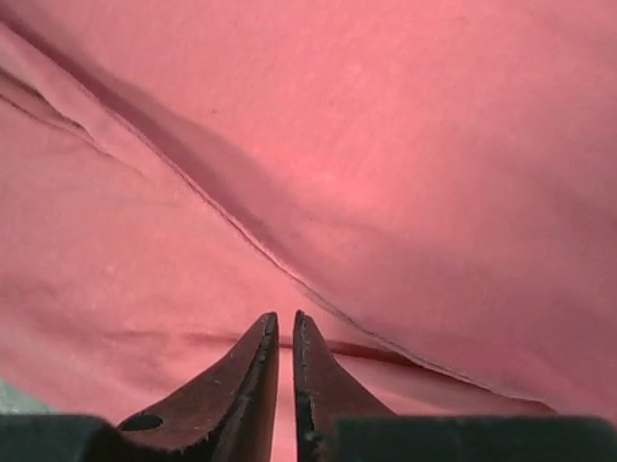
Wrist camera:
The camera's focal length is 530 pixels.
viewer distance to the point at 421,317: 0.171 metres
the point at 577,294 camera depth: 0.157 metres
the point at 36,273 range from camera: 0.209 metres
viewer distance to the point at 239,28: 0.168 metres
sensor-to-point at 6,230 distance: 0.208 metres
